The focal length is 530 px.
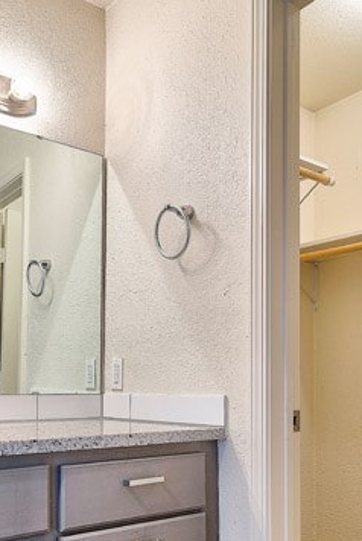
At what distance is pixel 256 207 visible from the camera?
148 cm

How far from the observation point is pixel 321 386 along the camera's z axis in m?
2.75

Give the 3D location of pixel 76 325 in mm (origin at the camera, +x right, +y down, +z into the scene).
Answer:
(-386, 212, 1952)

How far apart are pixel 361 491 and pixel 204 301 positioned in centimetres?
153

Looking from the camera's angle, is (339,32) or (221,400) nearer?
(221,400)

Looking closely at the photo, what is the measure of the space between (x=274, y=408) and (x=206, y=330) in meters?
0.33

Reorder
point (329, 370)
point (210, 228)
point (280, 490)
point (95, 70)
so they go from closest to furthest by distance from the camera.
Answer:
1. point (280, 490)
2. point (210, 228)
3. point (95, 70)
4. point (329, 370)

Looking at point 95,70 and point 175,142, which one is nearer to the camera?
point 175,142

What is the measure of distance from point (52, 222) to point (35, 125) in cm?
34

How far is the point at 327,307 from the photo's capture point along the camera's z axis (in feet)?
9.25

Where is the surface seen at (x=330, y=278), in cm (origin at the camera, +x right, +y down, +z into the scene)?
(76, 7, 283)

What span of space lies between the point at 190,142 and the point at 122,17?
733 mm

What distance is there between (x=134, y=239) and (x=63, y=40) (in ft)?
2.61

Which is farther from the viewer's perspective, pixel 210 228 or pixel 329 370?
pixel 329 370

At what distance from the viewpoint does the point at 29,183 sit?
6.47ft

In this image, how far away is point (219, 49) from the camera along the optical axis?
5.69ft

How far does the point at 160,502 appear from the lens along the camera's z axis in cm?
127

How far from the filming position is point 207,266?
161 cm

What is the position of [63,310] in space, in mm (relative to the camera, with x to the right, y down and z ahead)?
(-432, 155, 1940)

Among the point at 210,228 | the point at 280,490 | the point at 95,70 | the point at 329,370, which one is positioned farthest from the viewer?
the point at 329,370

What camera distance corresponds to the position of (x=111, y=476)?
119cm

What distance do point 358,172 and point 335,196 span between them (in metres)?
0.15

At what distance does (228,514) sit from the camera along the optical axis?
1.37m
